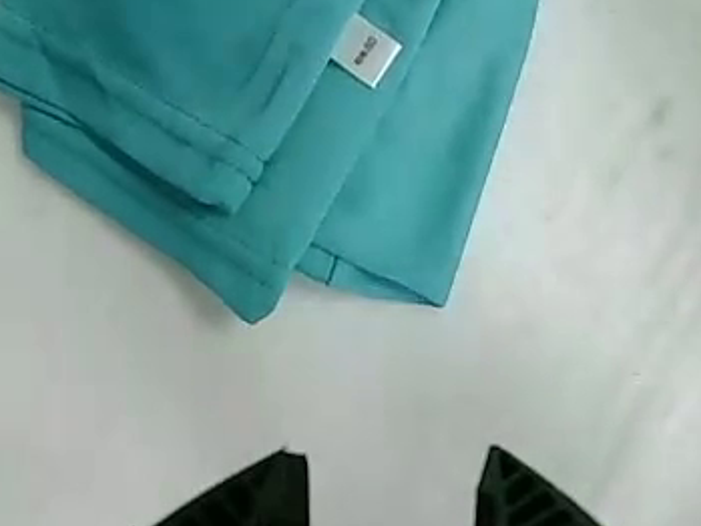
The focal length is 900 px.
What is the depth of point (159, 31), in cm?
25.1
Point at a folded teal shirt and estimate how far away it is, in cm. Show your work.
Pixel: (272, 53)
Opposite edges: (13, 97), (513, 97)
Span in the image = 513 - 13 = 500 px
Physical span ≈ 14.5 cm
Distance from the camera = focal length × physical span / span in the image = 900 × 14.5 / 500 = 26.1 cm
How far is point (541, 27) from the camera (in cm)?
25.5
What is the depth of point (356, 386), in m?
0.27
